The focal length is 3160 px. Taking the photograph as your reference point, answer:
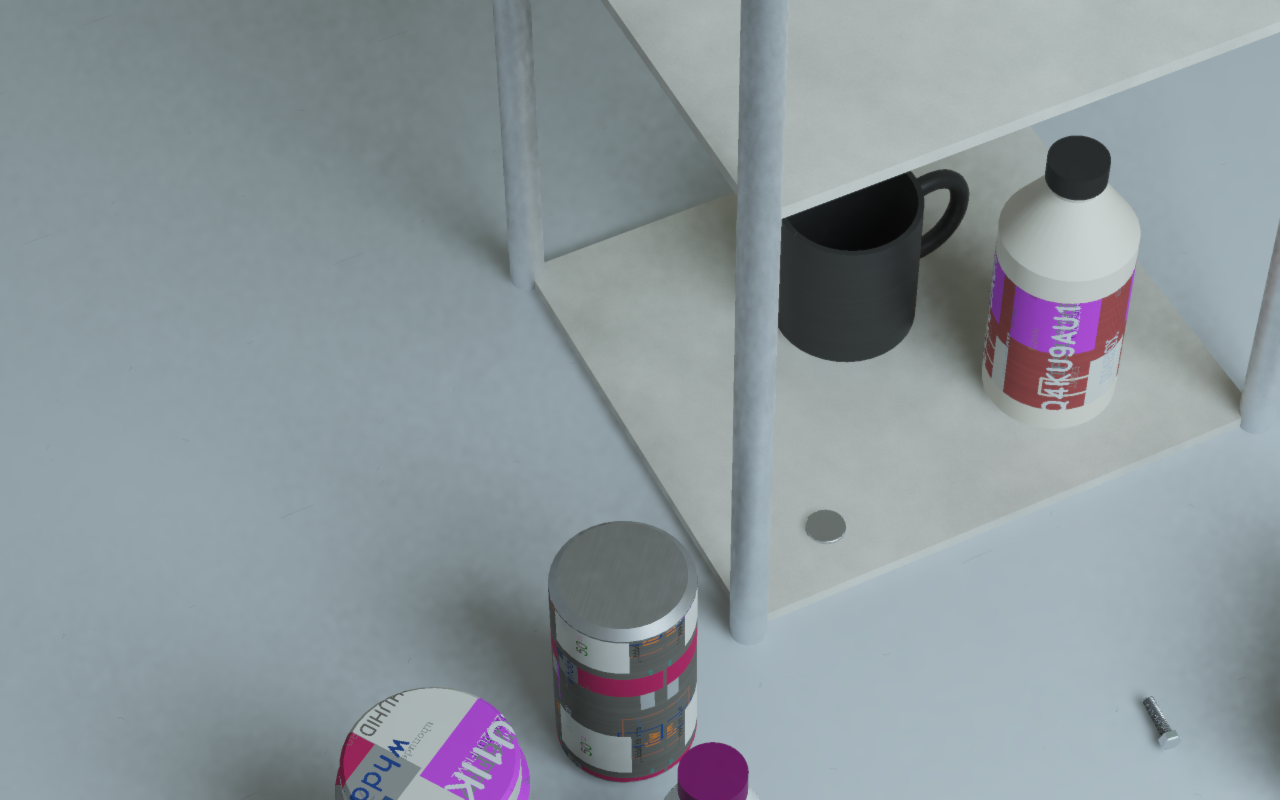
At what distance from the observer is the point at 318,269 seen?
1.669m

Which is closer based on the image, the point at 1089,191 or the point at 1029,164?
the point at 1089,191

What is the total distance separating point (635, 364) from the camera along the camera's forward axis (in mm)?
1616

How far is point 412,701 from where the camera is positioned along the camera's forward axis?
1.339 m

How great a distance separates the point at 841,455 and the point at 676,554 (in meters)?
0.203

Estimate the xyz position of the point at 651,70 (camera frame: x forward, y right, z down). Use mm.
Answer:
(1352, 5, -141)

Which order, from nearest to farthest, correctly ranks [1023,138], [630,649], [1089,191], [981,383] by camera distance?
[630,649], [1089,191], [981,383], [1023,138]

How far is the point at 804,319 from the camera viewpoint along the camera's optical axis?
1.601 m

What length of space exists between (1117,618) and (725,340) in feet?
0.830

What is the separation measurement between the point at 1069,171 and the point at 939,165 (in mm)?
228

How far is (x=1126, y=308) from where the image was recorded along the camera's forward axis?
5.064ft

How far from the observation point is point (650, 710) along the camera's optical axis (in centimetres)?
141.8

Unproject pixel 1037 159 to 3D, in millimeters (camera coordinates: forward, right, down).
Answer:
(1704, 215, -130)

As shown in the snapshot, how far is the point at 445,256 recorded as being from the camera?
1673 mm

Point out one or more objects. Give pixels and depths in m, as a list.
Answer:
- bolt [1161,724]: 1.474 m
- can [624,650]: 1.377 m

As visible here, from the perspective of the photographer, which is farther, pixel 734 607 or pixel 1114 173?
pixel 1114 173

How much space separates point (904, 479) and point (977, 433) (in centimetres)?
4.8

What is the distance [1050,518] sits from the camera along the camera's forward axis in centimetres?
155.9
